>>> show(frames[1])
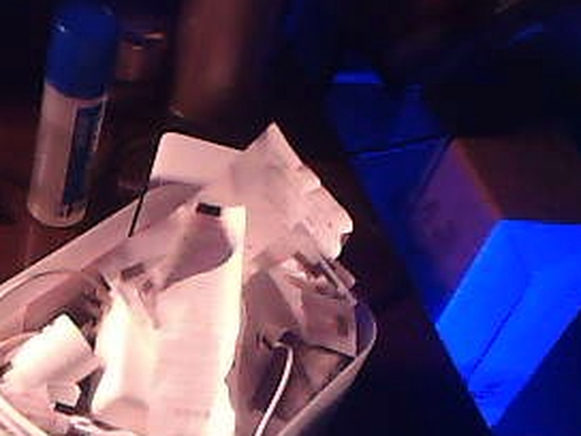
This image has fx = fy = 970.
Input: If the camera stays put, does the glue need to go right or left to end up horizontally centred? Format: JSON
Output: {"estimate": "right"}
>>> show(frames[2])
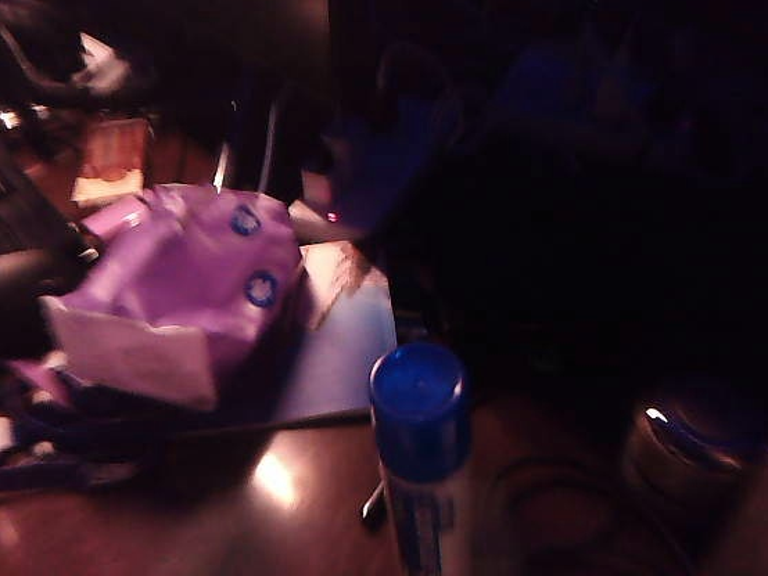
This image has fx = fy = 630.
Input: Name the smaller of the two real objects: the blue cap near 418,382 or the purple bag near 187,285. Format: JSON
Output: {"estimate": "blue cap"}
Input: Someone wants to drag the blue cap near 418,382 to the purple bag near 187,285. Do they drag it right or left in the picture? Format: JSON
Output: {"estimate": "left"}
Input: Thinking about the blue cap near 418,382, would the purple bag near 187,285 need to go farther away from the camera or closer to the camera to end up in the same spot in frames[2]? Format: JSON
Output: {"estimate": "closer"}
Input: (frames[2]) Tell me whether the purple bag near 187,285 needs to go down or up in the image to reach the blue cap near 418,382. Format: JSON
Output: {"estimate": "down"}
